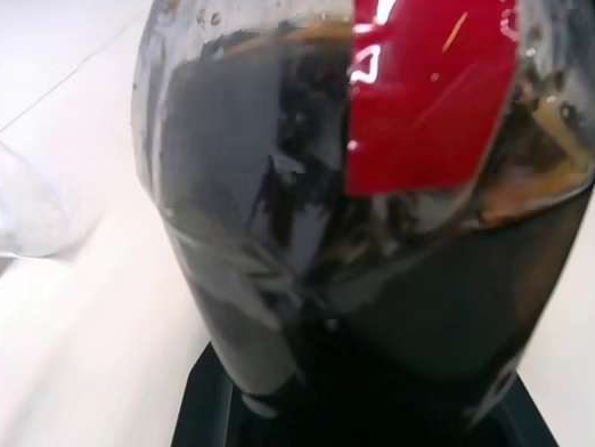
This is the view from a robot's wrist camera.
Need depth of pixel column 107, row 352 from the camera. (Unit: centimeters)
17.2 cm.
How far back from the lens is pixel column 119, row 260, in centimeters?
20.9 cm.
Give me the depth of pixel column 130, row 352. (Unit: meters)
0.171 m.
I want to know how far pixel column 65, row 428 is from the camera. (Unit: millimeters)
150 mm.
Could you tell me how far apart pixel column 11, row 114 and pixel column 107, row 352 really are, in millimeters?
243 mm.
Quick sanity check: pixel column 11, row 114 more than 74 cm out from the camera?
No.
